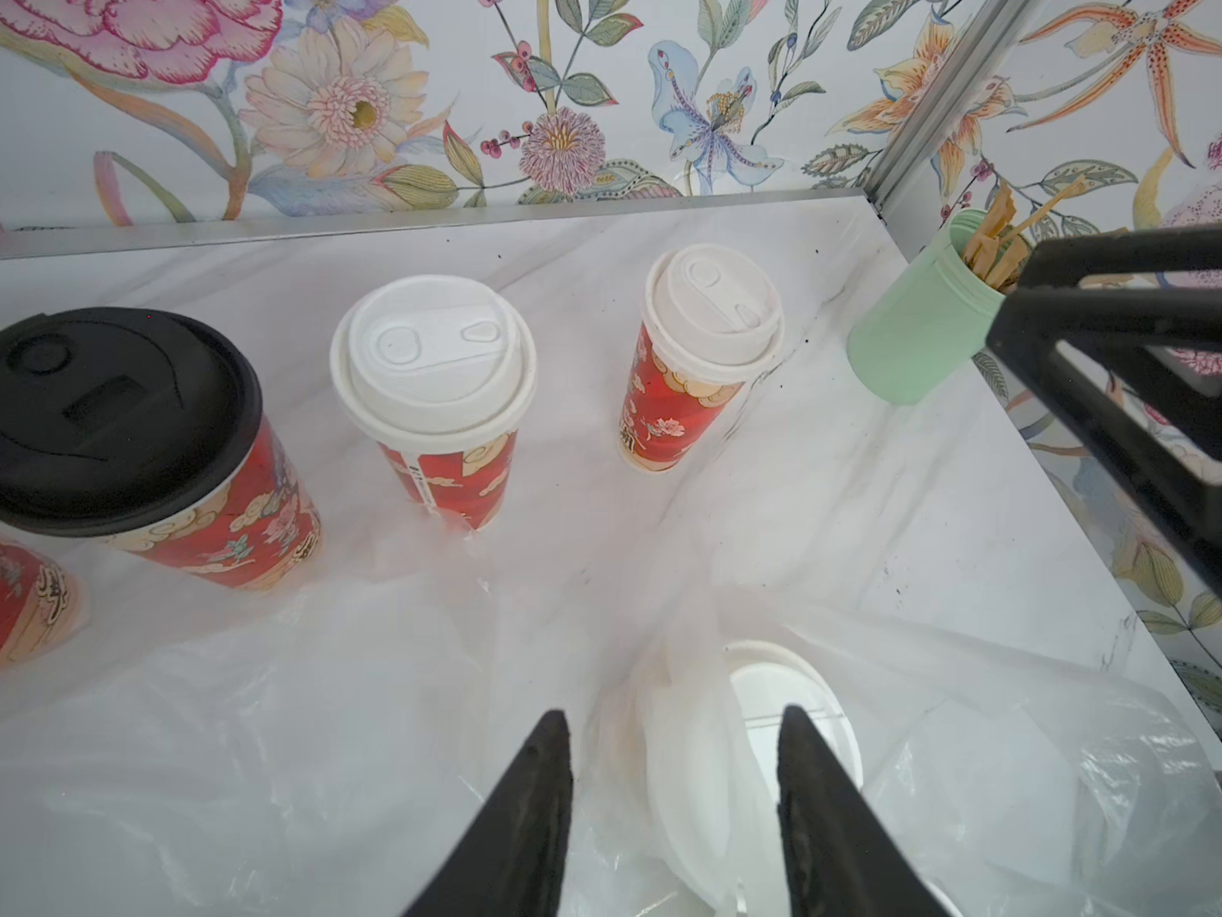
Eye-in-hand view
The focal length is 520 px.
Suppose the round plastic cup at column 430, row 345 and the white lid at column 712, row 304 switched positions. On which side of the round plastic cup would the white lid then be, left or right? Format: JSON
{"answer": "left"}
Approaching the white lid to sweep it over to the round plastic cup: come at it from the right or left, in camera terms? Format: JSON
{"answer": "right"}
